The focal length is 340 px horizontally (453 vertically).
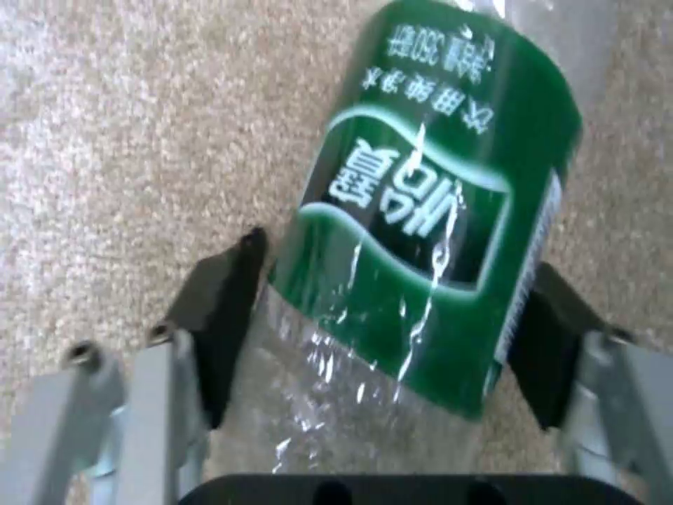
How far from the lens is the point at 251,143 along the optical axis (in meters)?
0.14

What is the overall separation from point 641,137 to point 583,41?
0.04 m

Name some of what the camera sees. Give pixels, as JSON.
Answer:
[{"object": "green label", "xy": [435, 210]}]

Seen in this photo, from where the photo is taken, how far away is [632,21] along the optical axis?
144 millimetres

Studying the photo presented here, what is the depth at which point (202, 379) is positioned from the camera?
0.09 m

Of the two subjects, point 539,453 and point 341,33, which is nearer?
point 539,453

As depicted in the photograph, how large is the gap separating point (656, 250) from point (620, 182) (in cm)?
2.3

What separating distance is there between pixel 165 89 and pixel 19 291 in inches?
3.15

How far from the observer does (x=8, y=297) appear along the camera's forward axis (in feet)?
0.42

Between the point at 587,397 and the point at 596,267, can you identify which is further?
the point at 596,267

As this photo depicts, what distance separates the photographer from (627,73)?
14.1cm

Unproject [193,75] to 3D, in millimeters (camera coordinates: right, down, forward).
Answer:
(-60, -56, 141)

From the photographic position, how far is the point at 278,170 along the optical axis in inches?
5.34

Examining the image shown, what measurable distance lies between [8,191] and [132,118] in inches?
2.04

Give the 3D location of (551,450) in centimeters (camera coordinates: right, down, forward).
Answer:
(7.7, 5.3, 12.2)

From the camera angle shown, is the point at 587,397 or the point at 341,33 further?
the point at 341,33

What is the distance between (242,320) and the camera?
0.353ft

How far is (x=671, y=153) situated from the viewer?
0.14 meters
